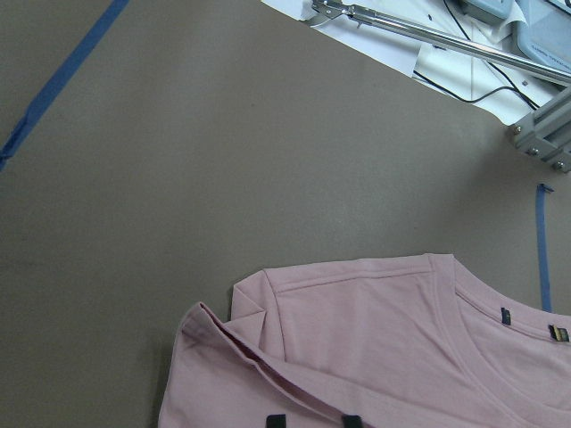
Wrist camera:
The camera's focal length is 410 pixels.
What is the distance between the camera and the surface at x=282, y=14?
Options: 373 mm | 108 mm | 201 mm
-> 373 mm
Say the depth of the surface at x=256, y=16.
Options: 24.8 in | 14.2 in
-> 14.2 in
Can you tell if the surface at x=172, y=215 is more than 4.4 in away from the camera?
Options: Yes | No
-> Yes
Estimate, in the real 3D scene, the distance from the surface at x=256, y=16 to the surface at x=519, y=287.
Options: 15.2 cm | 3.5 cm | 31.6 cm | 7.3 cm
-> 31.6 cm
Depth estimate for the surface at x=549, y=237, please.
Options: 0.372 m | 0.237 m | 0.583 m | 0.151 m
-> 0.372 m
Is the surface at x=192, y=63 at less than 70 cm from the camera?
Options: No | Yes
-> Yes
